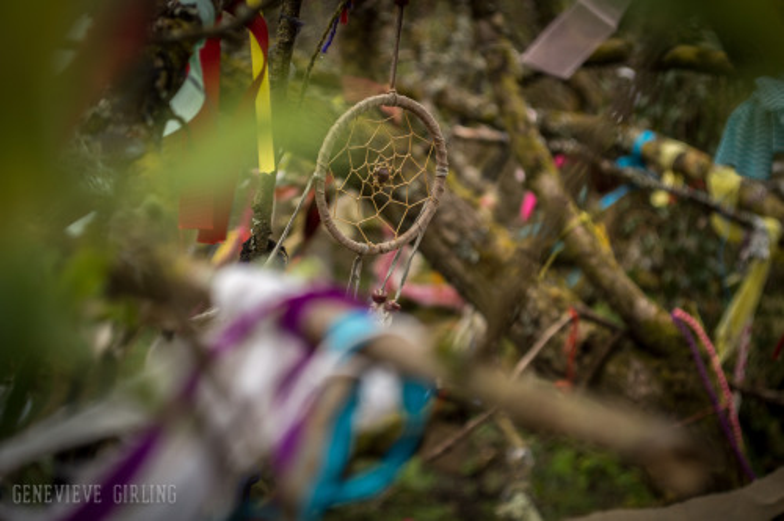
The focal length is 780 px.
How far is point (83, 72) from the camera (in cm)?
21.6
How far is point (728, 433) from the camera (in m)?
0.55
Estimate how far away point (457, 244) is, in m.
0.55
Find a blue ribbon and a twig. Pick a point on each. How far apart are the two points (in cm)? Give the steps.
Blue ribbon: pixel (627, 163), depth ≈ 68.4 cm
Twig: pixel (656, 184), depth ≈ 64.2 cm
Offset across the image ≈ 2.4 cm
Depth offset = 68.4 - 64.2 = 4.2 cm
Total distance = √(offset across the image² + depth offset²) = √(2.4² + 4.2²) = 4.8 cm
